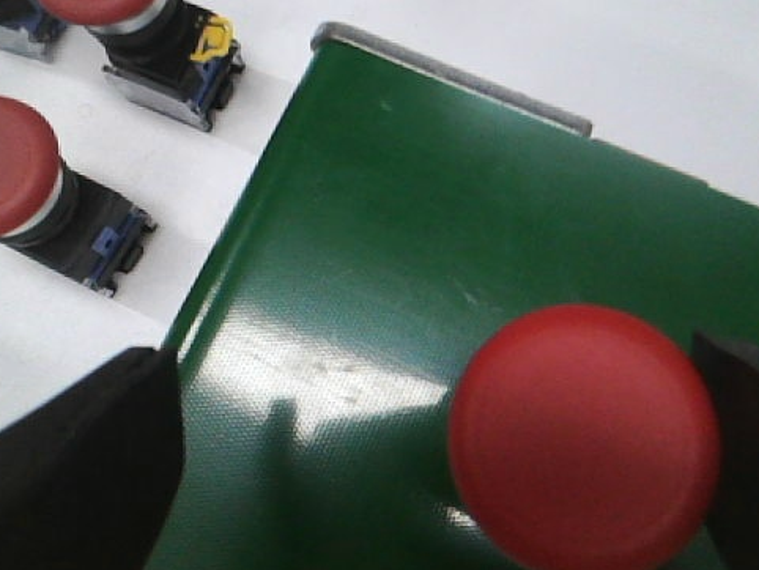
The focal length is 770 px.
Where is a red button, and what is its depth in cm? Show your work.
Location: (584, 440)
Endpoints: (449, 444), (718, 444)
Size in the image = 718 − 449 = 269 px
True size ≈ 3.5 cm
Distance from the camera = focal length × true size / size in the image = 770 × 3.5 / 269 = 10.0 cm
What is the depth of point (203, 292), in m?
0.19
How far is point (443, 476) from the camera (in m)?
0.18
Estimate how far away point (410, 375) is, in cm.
18.6
